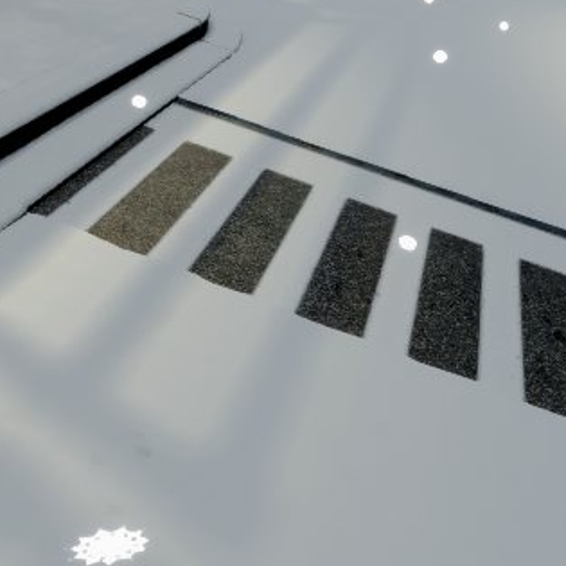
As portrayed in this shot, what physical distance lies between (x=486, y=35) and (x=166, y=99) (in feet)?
20.6

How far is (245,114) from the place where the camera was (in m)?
5.11

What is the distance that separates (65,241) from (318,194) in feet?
6.18

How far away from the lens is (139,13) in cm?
574

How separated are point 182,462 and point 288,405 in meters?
0.58

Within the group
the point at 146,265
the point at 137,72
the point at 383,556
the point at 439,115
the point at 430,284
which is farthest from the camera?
the point at 439,115

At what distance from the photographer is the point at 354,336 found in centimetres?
344

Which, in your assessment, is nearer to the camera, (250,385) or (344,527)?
(344,527)

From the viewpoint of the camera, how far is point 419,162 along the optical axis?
509 cm

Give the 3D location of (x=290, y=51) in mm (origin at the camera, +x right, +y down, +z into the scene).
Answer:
(87, -2769, 6476)

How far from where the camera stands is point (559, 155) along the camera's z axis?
581 cm

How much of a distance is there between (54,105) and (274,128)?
1.82m

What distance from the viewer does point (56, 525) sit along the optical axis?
247 cm

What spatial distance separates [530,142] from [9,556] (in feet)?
18.6

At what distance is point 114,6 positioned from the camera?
18.8 feet

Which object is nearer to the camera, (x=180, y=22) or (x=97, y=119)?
(x=97, y=119)

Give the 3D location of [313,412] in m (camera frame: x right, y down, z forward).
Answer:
(0.16, 0.61, 3.02)

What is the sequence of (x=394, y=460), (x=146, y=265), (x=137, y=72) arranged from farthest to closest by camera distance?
(x=137, y=72) > (x=146, y=265) > (x=394, y=460)

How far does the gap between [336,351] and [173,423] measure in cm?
97

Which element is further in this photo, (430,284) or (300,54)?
(300,54)

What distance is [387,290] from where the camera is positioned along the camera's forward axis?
12.5 ft

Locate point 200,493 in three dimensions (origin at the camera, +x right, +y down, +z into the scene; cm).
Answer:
(-34, 85, 265)

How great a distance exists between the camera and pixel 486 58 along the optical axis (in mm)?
7779
